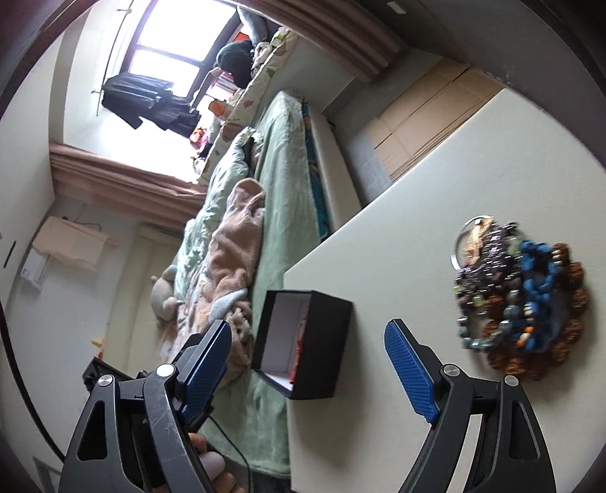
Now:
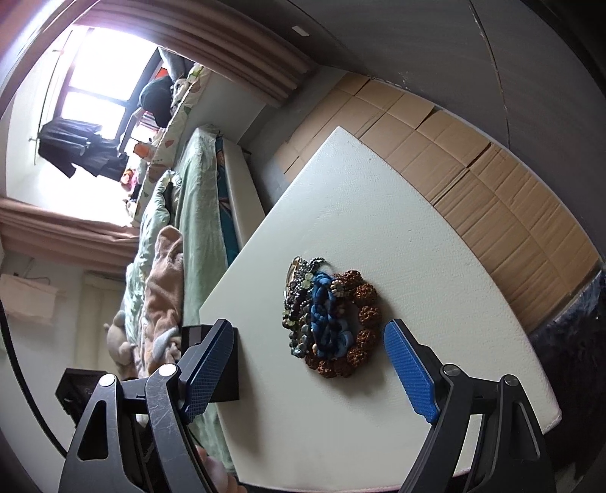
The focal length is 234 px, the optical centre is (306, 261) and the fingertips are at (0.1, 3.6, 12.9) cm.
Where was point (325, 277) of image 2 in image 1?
[544, 244]
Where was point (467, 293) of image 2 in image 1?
out of view
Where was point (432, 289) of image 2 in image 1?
out of view
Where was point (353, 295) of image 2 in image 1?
[569, 273]
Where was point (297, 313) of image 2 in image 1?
[496, 289]
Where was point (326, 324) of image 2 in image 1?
[544, 307]
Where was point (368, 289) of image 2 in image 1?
[581, 269]
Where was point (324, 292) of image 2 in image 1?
[539, 265]
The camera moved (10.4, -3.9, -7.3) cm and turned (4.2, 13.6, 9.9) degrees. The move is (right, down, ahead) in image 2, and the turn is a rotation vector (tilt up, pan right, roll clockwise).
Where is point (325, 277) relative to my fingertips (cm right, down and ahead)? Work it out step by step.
Same point in image 1: (544, 244)
Lens distortion: too large to triangulate
Depth ~ 19.8 cm
Right of the camera = (x - centre x) * depth / focal length = (325 - 306) * 19.8 / 234 = 1.6 cm
Down from the camera = (y - centre y) * depth / focal length = (277 - 261) * 19.8 / 234 = 1.4 cm
Offset = (right, down, depth) - fingertips = (1.6, 1.4, 19.8) - (0.1, 3.6, 12.9) = (1.5, -2.2, 6.9) cm
Between the fingers? no
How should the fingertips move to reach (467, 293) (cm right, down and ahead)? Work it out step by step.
Same point in image 1: out of view, so can't triangulate
Depth ~ 12.8 cm
Right of the camera ~ 10.8 cm
Down from the camera ~ 2.1 cm
Offset = (right, down, depth) - fingertips = (10.8, 2.1, 12.8) - (0.1, 3.6, 12.9) = (10.7, -1.5, -0.1) cm
Between the fingers? no
